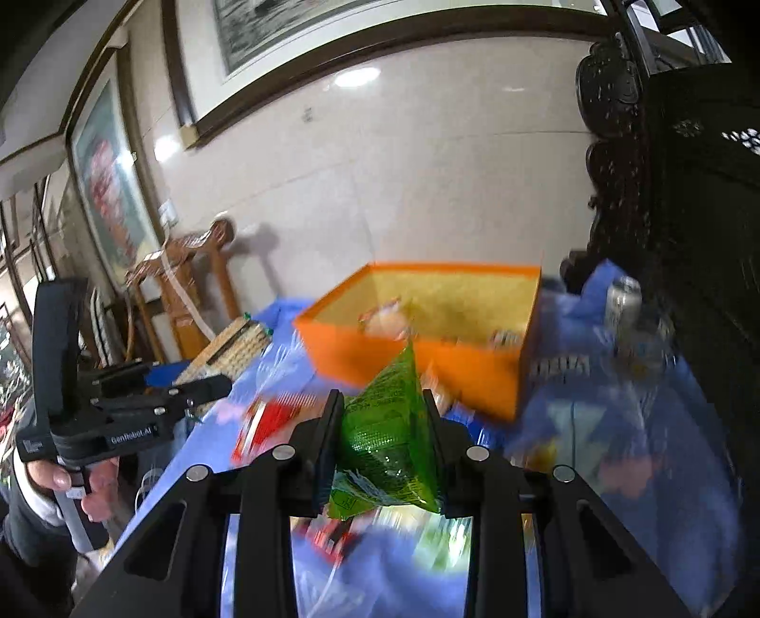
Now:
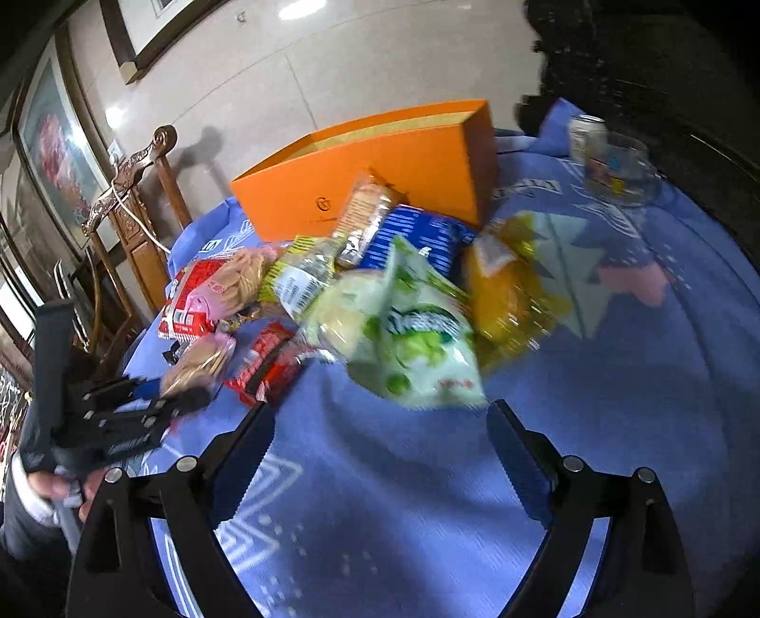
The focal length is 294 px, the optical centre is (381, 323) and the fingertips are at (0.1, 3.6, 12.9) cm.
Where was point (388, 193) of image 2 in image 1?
[446, 394]
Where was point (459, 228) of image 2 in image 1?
[499, 438]
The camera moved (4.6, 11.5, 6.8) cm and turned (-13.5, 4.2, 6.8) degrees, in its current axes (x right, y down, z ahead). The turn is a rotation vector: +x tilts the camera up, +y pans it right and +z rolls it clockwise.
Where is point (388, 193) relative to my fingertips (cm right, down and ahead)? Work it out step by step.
Same point in image 1: (446, 394)
Lens distortion: too large to triangulate
Depth by eye: about 25.1 cm
Right of the camera: about 0.7 cm
Down from the camera: about -12.0 cm
From the fingertips = (right, down, depth) - fingertips = (0.7, -12.0, 25.1) - (0.1, 3.6, 12.9) = (0.6, -15.6, 12.2) cm
Between the fingers? no
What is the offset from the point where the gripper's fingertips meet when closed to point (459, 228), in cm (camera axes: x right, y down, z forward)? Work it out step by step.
Same point in image 1: (499, 438)
Lens distortion: too large to triangulate
Depth by eye: about 22.6 cm
Right of the camera: about 6.4 cm
Down from the camera: about -7.8 cm
From the fingertips = (right, down, depth) - fingertips = (6.4, -7.8, 22.6) - (0.1, 3.6, 12.9) = (6.3, -11.4, 9.7) cm
Between the fingers? no
